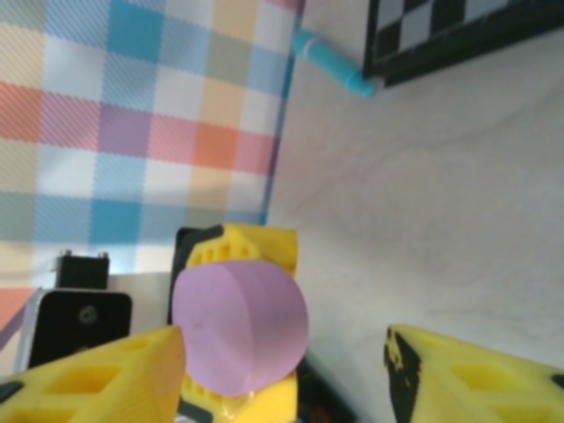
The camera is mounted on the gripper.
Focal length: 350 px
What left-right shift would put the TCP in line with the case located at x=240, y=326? Left 1.2 centimeters.
